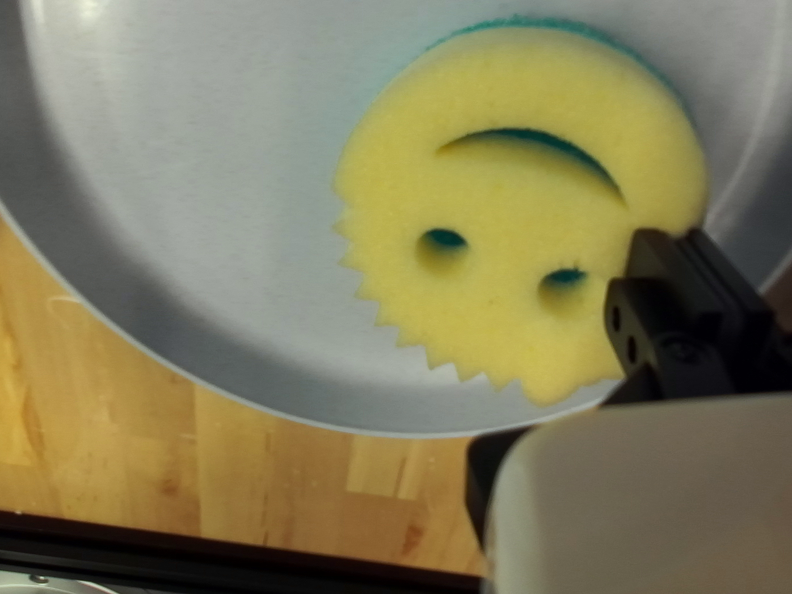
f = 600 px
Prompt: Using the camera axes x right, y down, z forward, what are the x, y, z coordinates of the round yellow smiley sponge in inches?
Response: (1.0, -1.3, 5.9)

